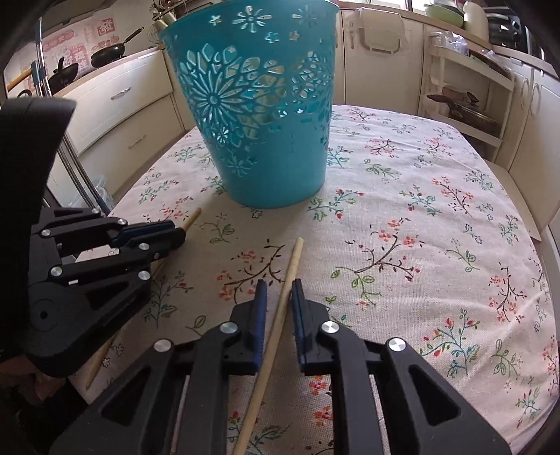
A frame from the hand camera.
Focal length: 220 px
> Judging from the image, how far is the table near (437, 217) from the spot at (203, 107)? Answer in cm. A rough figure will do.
Approximately 20 cm.
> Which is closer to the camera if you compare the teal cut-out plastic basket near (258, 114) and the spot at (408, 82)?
The teal cut-out plastic basket near (258, 114).
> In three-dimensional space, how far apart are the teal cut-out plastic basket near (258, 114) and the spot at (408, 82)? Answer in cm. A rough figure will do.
Approximately 101 cm.
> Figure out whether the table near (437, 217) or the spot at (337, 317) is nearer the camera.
The spot at (337, 317).
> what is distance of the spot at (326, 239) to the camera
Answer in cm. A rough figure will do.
Approximately 15 cm.
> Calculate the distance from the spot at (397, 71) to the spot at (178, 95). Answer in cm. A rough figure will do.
Approximately 129 cm.
